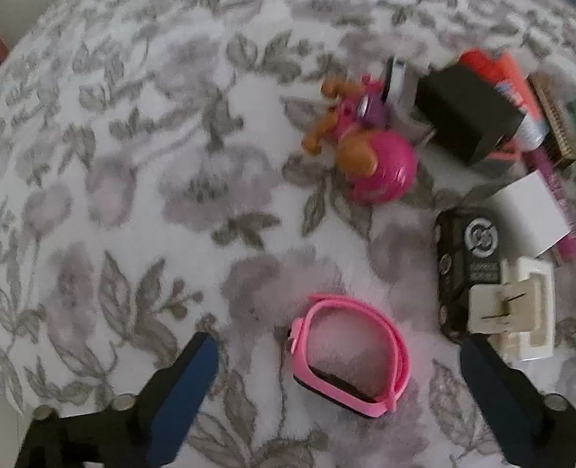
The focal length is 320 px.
what is distance of point [439, 333] to the camera
In centimeters, please. Number only.
14.9

Which is closer to the camera if you compare point [173, 291] and point [330, 437]?
point [330, 437]

Report the depth value at point [402, 145]. In centimeters, please. Number only.
14.8

Between point [297, 274] and point [474, 351], which is nearer the lens?
point [474, 351]

